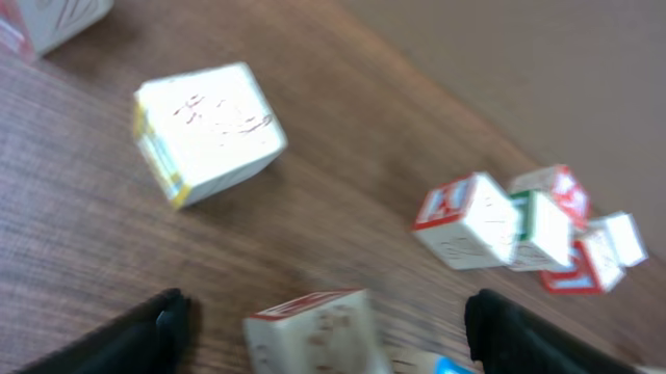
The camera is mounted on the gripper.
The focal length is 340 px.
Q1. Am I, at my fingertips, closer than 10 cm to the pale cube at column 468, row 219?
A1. Yep

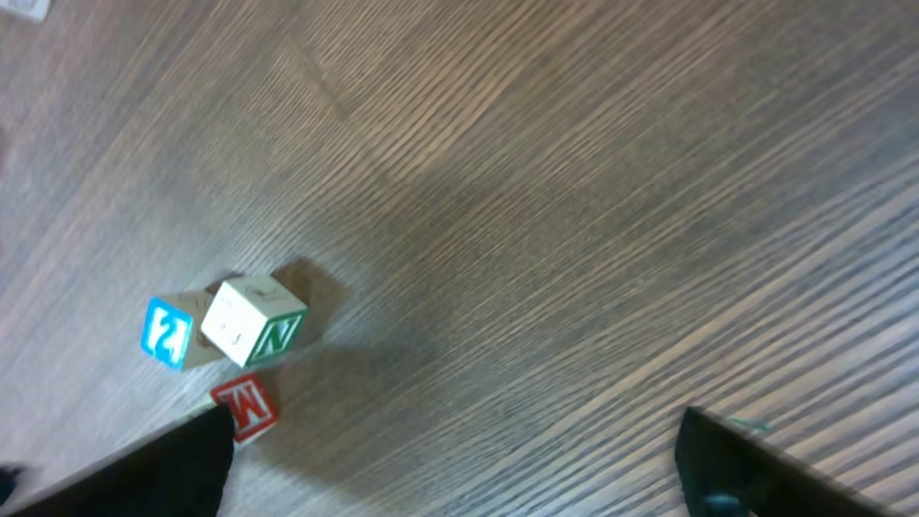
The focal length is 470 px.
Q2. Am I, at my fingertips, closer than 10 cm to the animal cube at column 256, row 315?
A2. Nope

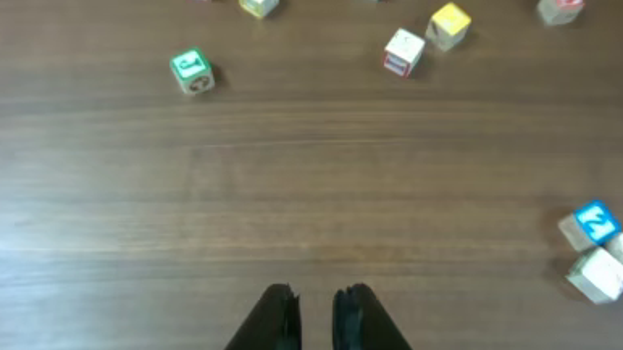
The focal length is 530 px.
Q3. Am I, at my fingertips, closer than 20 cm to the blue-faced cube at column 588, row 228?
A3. Nope

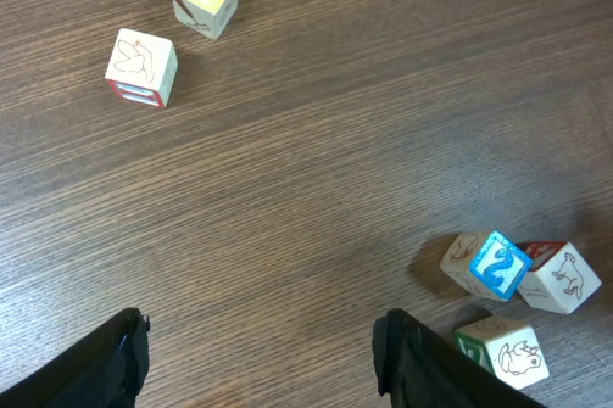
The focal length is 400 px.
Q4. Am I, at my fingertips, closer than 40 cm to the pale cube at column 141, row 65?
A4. Yep

